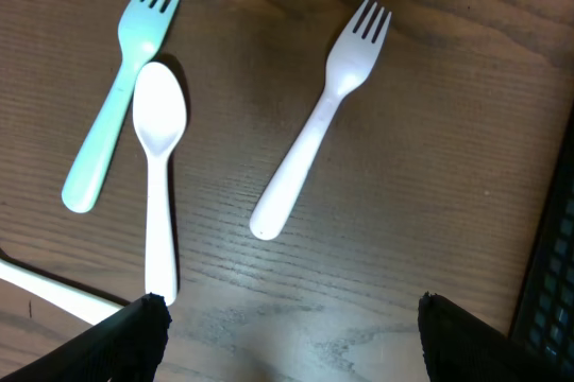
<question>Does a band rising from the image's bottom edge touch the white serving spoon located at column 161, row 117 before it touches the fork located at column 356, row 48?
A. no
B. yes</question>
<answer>B. yes</answer>
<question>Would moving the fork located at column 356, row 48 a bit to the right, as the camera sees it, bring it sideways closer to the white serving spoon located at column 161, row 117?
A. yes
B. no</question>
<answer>B. no</answer>
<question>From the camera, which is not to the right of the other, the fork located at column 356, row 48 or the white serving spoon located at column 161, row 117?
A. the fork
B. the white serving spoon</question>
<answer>B. the white serving spoon</answer>
